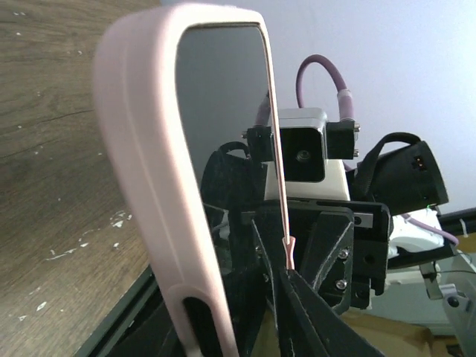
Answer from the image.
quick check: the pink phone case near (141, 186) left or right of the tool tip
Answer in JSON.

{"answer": "left"}

